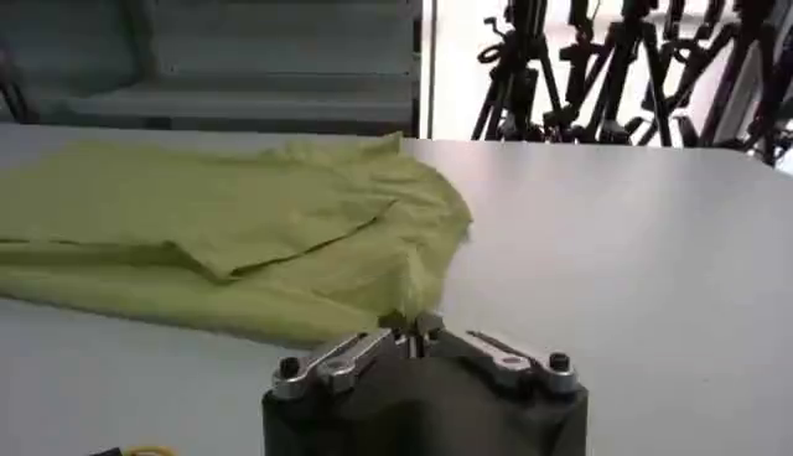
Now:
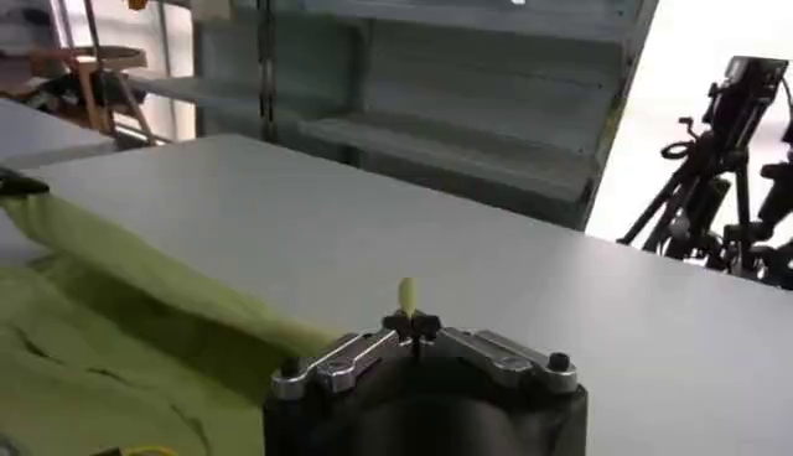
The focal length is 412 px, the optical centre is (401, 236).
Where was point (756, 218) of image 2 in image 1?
[565, 102]
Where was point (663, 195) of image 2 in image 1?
[489, 99]
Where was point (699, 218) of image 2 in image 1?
[521, 110]
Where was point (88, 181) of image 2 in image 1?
out of view
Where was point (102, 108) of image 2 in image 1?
out of view
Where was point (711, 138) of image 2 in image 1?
[514, 33]
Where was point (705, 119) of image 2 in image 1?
[506, 16]
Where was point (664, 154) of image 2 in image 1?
[481, 59]
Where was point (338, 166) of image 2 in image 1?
[113, 133]
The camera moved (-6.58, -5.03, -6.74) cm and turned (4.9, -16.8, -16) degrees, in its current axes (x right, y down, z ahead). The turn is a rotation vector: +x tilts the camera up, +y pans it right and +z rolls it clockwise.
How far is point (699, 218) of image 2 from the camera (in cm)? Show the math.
Match in image 1: (521, 110)
Lens distortion: small
Corrected for the turn = (521, 110) rotated by (-4.9, 16.8, 16) degrees = (695, 192)
Disparity in y = 192 - 218 = -26 px
Pixels from centre = 192 - 236 = -44 px
Depth = (focal length · move down - pixels from centre · move ahead) / disparity = (412 · (-5.03) - (-44) · (-6.74)) / (-26) = (-2072.36 - 296.56) / (-26) = -2368.92 / (-26) = 91.1 cm
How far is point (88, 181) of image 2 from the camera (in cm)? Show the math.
Match in image 1: out of view, so can't triangulate
Estimated depth ≈ 60.0 cm
